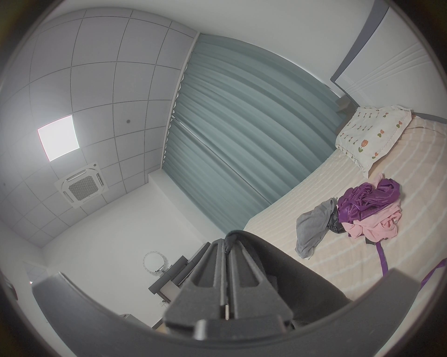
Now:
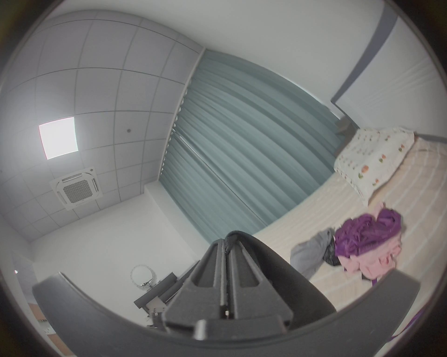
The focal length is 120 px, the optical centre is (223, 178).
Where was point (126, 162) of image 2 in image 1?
[128, 153]
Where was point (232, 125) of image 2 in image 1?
[233, 107]
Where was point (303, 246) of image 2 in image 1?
[308, 216]
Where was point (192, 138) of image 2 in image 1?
[193, 123]
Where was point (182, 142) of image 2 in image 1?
[183, 127]
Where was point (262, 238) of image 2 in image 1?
[268, 216]
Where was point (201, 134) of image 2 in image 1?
[202, 118]
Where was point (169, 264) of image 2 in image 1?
[179, 248]
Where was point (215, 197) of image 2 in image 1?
[219, 180]
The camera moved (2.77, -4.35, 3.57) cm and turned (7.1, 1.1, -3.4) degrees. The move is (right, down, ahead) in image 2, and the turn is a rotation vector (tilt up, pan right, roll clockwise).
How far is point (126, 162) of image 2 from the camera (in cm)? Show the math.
Match in image 1: (128, 153)
Lens distortion: too large to triangulate
Estimated depth: about 204.5 cm
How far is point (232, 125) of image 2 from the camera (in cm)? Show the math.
Match in image 1: (233, 107)
Lens distortion: too large to triangulate
Estimated depth: about 164.7 cm
